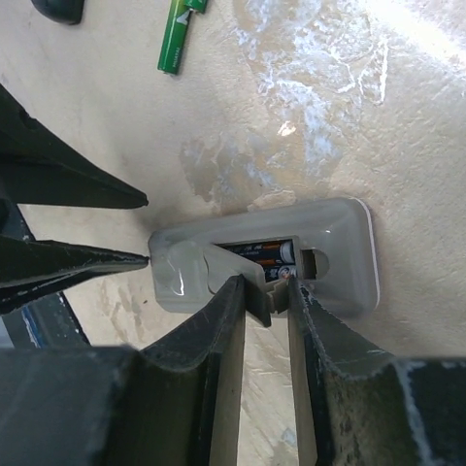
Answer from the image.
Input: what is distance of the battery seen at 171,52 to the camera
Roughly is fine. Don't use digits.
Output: twenty-one centimetres
